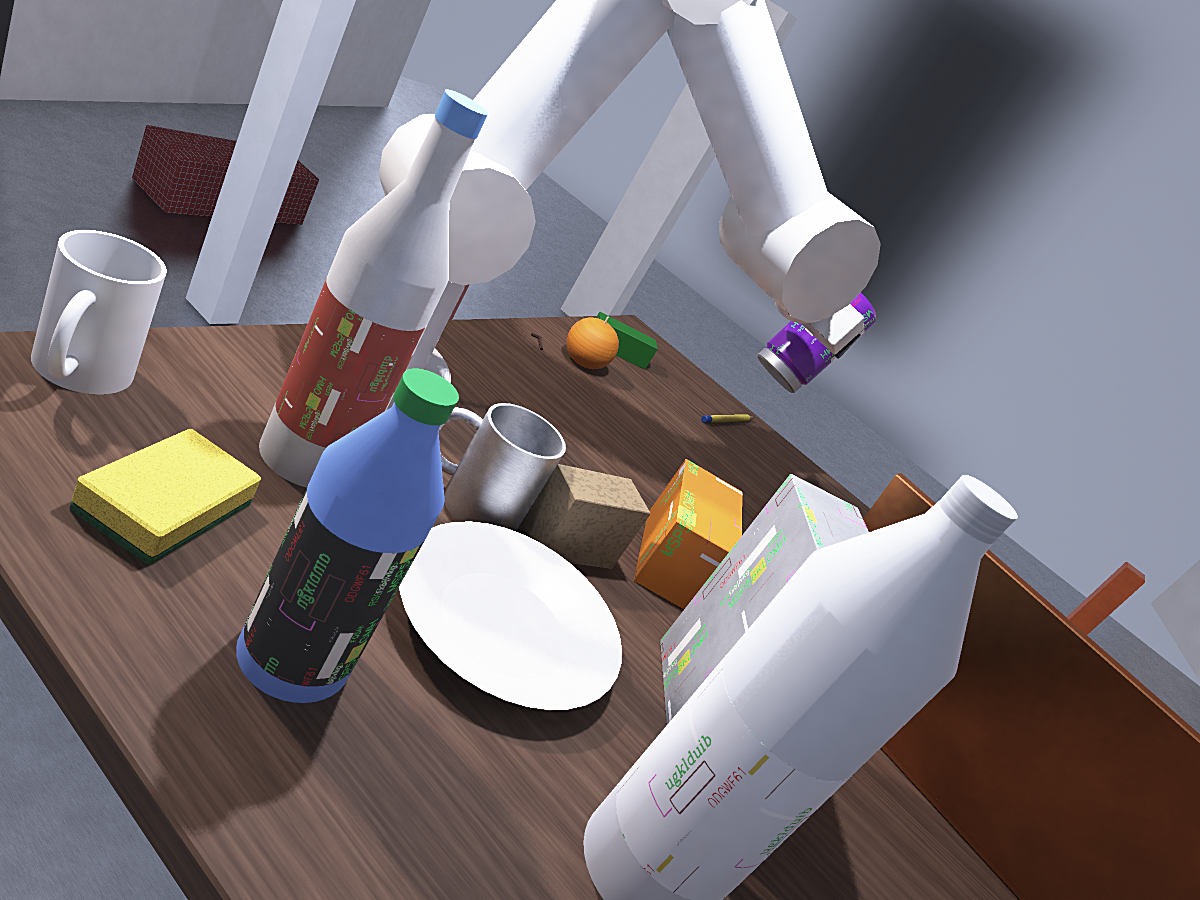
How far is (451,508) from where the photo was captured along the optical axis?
2.333ft

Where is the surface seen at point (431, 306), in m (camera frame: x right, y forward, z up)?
(-0.118, 0.598, 0.101)

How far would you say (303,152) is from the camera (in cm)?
398.7

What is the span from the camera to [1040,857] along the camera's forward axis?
0.666m

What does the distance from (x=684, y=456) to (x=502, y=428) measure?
36.3 centimetres

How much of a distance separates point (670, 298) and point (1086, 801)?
15.459ft

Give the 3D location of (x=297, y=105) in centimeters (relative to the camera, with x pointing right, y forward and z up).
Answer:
(-78.3, 221.0, 89.2)

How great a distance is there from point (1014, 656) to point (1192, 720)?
4.310 metres

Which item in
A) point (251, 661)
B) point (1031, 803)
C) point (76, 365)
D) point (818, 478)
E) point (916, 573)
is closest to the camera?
point (916, 573)

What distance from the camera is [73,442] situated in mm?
565

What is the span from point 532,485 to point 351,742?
0.262 m

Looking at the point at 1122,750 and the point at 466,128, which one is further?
the point at 1122,750

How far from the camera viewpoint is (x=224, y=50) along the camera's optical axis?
3.759m

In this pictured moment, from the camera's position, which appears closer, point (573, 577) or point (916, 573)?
point (916, 573)

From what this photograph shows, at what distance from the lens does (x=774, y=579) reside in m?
0.589

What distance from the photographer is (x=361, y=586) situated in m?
0.452

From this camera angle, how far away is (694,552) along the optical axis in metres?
0.748
